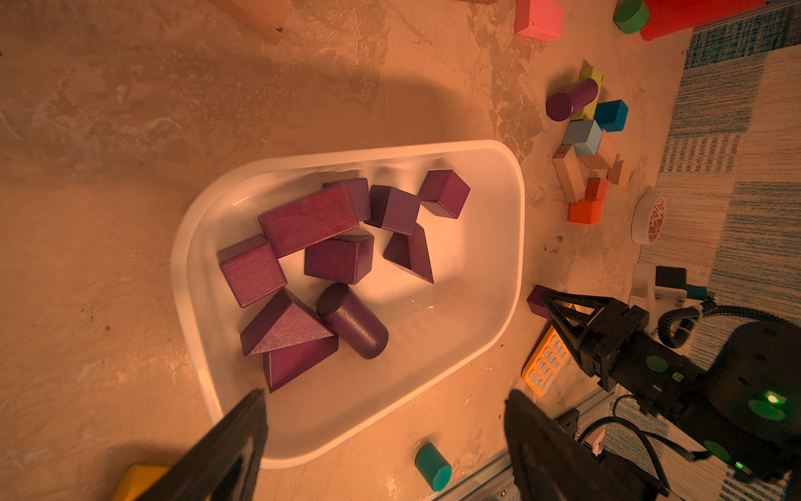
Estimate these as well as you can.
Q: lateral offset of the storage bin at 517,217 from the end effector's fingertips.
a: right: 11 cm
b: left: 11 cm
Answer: a
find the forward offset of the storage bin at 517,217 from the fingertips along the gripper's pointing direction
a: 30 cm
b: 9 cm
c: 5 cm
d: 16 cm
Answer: d
